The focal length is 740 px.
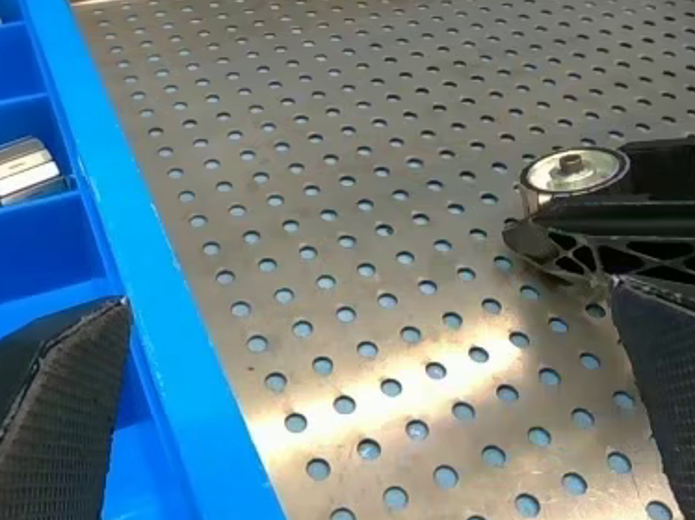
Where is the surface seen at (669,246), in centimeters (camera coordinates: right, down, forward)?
(9.0, -0.4, 21.1)

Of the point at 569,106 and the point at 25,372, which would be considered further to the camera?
the point at 569,106

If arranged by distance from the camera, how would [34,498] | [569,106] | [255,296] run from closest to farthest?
[34,498] → [255,296] → [569,106]

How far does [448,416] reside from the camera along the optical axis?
0.716ft

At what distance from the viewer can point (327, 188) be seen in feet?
0.941

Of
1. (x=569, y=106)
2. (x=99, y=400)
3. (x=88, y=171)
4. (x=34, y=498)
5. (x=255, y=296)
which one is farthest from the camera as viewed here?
(x=569, y=106)

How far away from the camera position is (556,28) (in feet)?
1.298

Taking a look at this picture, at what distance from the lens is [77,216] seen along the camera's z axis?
21.3 centimetres

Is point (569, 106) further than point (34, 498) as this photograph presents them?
Yes

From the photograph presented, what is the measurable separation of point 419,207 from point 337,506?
12.5 cm

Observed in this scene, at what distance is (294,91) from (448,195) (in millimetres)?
93

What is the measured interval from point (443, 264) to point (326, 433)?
80 mm

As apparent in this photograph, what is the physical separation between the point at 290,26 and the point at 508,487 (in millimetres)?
258

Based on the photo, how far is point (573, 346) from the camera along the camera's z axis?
0.789ft

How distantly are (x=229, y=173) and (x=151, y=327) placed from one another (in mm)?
147

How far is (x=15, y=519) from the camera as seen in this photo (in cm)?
6.7

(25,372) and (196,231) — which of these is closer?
(25,372)

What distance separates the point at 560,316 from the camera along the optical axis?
0.816 ft

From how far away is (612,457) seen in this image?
8.45 inches

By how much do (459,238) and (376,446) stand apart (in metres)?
0.091

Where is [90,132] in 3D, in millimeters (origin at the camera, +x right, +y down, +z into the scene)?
(-71, -35, 196)

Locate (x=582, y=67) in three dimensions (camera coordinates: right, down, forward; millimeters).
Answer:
(117, -96, 368)

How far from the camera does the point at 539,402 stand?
8.86 inches
